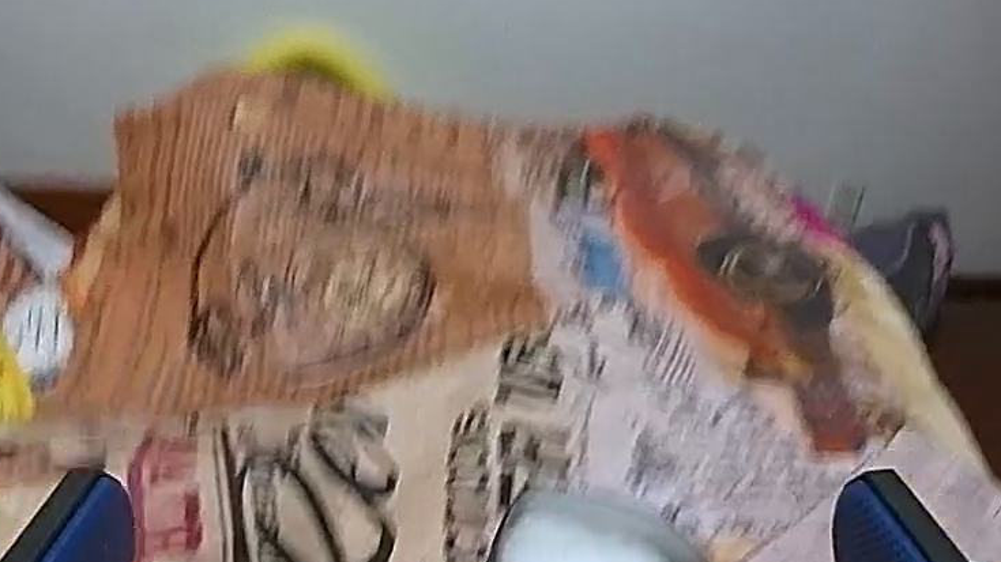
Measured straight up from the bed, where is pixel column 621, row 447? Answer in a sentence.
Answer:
It's 0 millimetres up.
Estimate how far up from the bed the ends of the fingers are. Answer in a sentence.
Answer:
The drop is 198 millimetres.
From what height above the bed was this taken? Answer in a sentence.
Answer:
The camera is at 279 millimetres.
